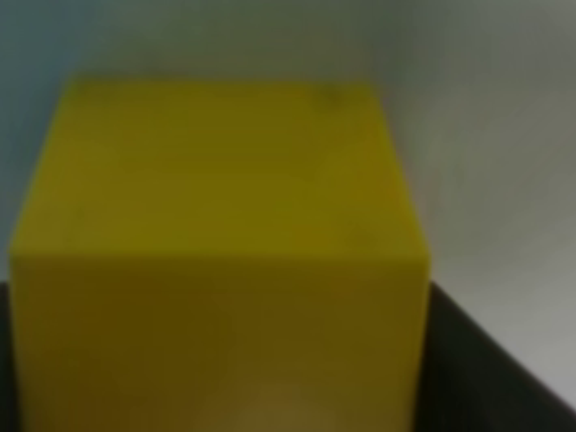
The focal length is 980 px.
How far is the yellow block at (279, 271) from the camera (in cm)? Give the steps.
Physical size ≈ 4.0 cm
Edges: (12, 271), (427, 271)
Size in pixels = 427 − 12 = 415 px
Depth = focal length × physical size / size in pixels = 980 × 4.0 / 415 = 9.4 cm
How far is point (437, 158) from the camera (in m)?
0.136
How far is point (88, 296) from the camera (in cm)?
9.6
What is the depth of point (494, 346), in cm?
10.2
